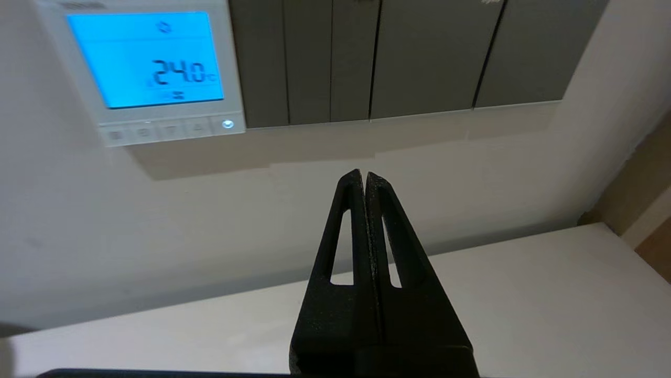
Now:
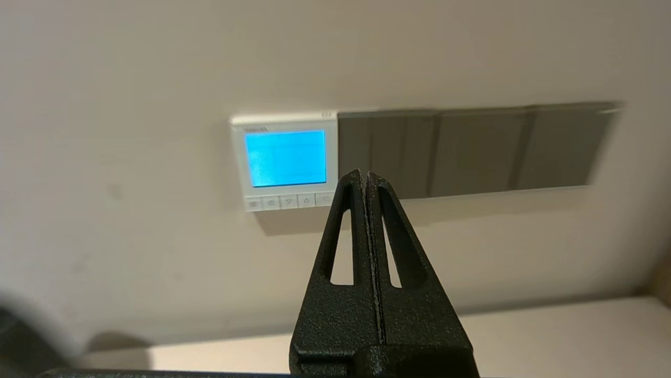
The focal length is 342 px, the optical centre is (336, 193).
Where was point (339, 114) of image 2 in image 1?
out of view
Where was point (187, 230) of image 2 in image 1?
[26, 179]
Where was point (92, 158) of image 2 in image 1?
out of view
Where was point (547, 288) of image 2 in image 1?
[500, 222]
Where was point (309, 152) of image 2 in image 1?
[187, 49]
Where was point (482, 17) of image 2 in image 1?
out of view
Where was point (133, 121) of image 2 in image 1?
out of view
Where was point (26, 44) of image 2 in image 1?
out of view
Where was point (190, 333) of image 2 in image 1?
[78, 309]
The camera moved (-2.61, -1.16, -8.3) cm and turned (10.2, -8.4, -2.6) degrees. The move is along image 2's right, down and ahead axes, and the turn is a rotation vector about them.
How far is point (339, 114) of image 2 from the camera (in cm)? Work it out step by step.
Match in image 1: out of view, so can't triangulate
Depth ≈ 28.1 cm
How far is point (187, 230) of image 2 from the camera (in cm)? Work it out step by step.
Match in image 1: (26, 179)
Lens distortion: small
Without the rotation = (26, 179) rotated by (-10.2, 8.4, 2.6) degrees = (105, 227)
Disparity in x = 105 - 187 = -82 px
Pixels from centre = 105 - 336 = -231 px
Depth = (focal length × move right - pixels from centre × move ahead) / disparity = (342 × (-2.61) - (-231) × (-8.3)) / (-82) = (-892.62 - 1917.3) / (-82) = -2809.92 / (-82) = 34.3 cm
